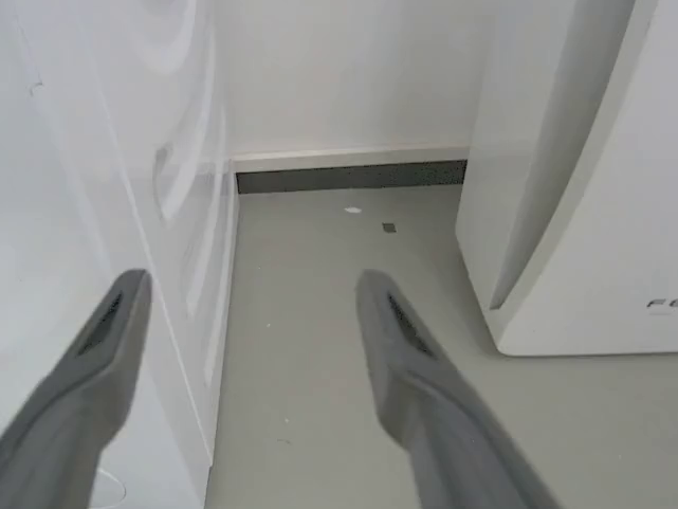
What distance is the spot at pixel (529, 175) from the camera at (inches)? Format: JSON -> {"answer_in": 18.9}
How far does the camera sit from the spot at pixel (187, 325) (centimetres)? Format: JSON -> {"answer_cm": 40.0}
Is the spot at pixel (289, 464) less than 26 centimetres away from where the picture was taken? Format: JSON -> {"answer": false}
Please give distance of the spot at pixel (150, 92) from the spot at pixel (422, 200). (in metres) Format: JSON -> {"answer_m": 0.563}
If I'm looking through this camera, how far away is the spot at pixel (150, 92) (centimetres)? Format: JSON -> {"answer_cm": 32.2}
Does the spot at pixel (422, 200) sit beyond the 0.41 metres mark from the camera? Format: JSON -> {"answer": true}
